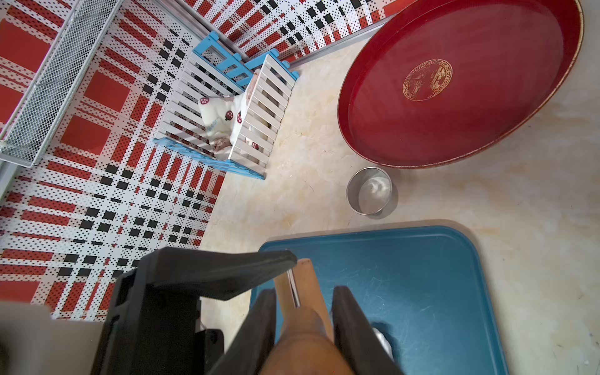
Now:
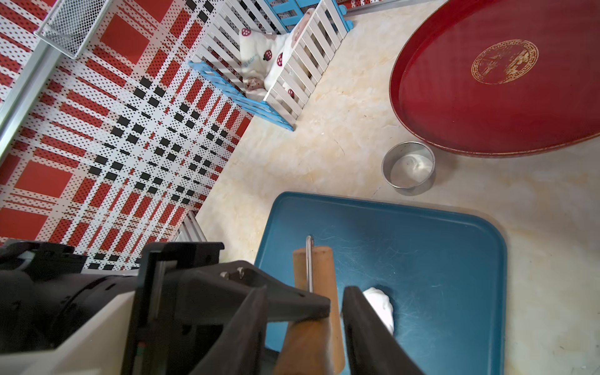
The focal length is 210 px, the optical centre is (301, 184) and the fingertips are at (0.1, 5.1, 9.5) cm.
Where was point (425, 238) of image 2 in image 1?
[403, 260]
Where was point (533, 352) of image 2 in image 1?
[536, 359]
